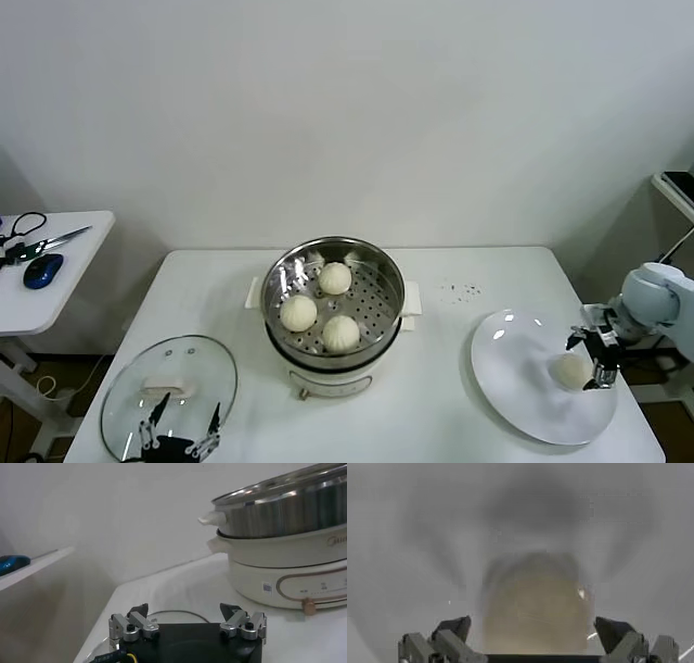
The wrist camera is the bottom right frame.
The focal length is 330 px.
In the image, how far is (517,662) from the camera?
165mm

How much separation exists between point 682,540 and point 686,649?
0.094 meters

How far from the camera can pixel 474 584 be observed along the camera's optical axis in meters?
0.270

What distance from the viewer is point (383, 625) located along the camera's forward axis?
267 mm

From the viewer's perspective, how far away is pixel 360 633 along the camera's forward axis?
26.6cm

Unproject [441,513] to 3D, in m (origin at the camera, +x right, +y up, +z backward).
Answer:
(-0.063, 0.040, -0.261)

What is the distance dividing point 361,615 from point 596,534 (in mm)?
202

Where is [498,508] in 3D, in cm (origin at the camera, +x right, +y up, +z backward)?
(-1.8, 4.4, -26.4)

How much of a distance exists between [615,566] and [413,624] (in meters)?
0.173

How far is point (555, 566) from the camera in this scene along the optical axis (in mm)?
273

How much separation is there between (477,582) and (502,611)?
32mm

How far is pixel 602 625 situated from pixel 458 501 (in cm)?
14.4

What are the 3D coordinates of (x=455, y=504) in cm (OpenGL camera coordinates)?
(-5.2, 4.7, -26.1)

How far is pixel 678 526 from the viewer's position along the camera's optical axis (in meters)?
0.275

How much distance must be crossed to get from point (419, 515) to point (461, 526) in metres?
0.034

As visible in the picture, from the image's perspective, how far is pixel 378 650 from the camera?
268 millimetres

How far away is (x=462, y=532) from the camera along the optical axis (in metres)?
0.264

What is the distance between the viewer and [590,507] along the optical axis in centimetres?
26.9
